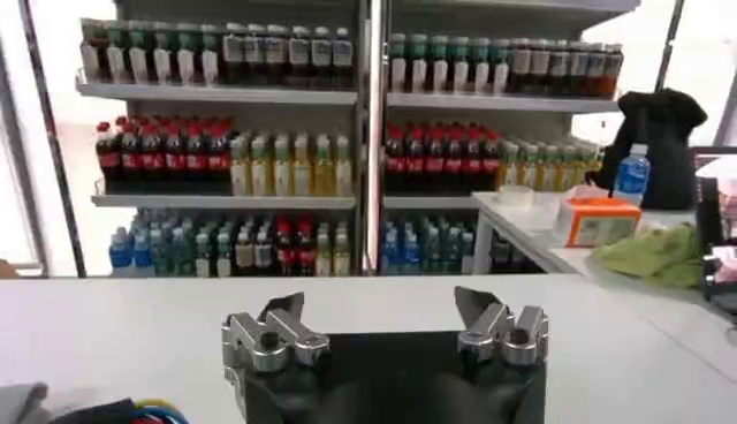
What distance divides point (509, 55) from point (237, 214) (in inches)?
46.96

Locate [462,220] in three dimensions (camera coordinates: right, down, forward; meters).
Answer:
(0.370, 0.007, 1.579)

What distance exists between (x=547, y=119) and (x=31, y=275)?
2643 mm

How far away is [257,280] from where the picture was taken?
2.021 feet

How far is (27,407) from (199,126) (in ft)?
3.728

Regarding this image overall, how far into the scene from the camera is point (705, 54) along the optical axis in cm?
195.3

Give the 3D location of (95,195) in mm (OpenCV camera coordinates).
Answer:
(-935, -80, 1268)

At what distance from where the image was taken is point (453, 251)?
1465 millimetres

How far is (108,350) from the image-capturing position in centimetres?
44.0

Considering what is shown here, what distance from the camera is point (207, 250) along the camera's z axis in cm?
137.6

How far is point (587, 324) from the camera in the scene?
21.06 inches

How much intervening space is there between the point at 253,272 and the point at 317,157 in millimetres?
485

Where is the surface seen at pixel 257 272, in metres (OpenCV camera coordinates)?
(-0.428, 0.197, 1.408)

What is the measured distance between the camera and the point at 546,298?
0.598 meters

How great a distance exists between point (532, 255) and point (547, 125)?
3.385 ft

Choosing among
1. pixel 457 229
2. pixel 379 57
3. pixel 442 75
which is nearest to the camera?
pixel 379 57

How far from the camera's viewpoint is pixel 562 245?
0.824m

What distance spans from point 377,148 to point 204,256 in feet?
2.431

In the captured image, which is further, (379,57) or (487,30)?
(487,30)

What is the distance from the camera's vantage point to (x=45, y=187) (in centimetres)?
184.7

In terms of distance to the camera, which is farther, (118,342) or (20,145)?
(20,145)

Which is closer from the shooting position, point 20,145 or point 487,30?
point 487,30

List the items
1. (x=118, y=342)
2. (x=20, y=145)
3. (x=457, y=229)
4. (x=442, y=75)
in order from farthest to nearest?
(x=20, y=145)
(x=457, y=229)
(x=442, y=75)
(x=118, y=342)
